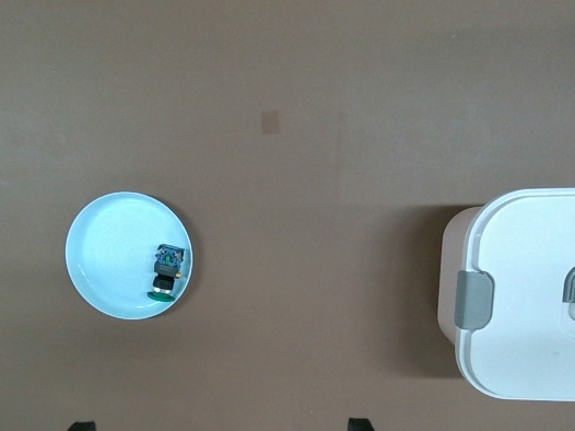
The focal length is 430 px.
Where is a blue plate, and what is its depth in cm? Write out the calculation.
Location: (115, 234)
Endpoints: (128, 193), (128, 318)
Apparent size = 318 − 193 = 125 px
Real size ≈ 18.2 cm
Depth = focal length × real size / apparent size = 430 × 18.2 / 125 = 62.6 cm
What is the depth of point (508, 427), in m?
0.641
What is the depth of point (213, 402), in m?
0.655
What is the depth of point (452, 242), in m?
0.529
